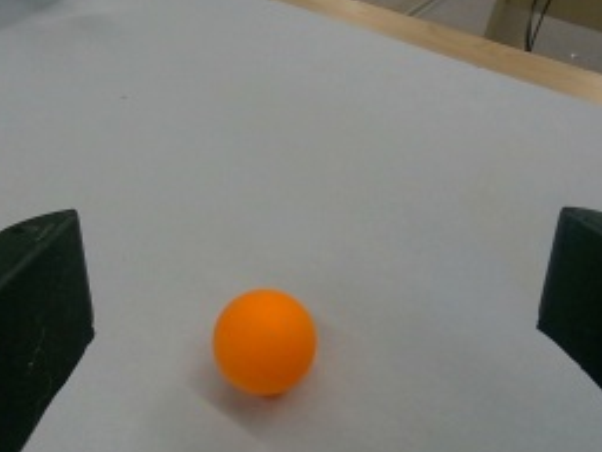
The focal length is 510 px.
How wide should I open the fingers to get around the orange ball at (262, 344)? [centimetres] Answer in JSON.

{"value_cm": 3.8}

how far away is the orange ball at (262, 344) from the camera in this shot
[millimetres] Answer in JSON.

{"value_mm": 183}

